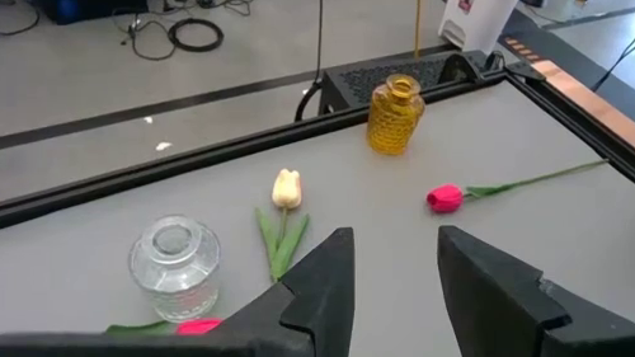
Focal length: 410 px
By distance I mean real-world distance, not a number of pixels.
Query: dist pixel (205, 36) to pixel (511, 6)?
Result: ~1.72 m.
Query: dist pixel (481, 108) to pixel (170, 31)?
Result: ~2.03 m.
Query: dist pixel (174, 139) to pixel (254, 189)?
Result: ~1.35 m.
Query: Depth order question: does pixel (481, 108) come after pixel (205, 36) going away from the camera?
Result: No.
